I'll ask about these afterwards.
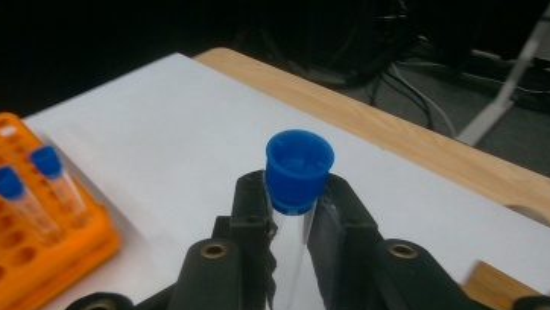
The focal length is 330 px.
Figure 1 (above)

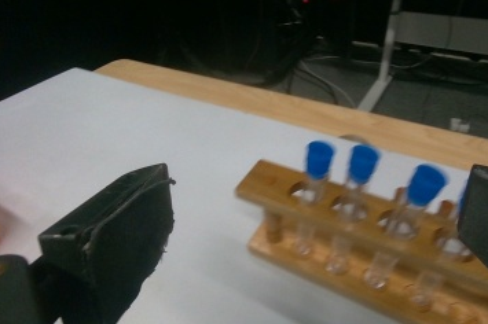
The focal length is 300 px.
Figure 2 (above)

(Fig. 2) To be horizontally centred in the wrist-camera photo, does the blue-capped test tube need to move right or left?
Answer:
left
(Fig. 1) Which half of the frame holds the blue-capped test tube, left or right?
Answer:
left
